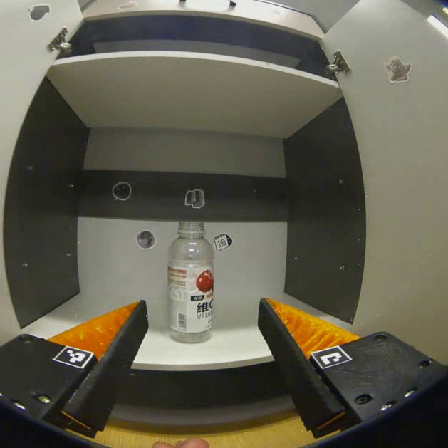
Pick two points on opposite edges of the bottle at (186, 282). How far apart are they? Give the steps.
Real span ≈ 5.8 cm
Edge pixels: (167, 282), (214, 282)
Apparent span = 214 − 167 = 47 px
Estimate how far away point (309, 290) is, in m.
0.385
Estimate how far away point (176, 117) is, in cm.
43.1
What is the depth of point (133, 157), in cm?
47.0
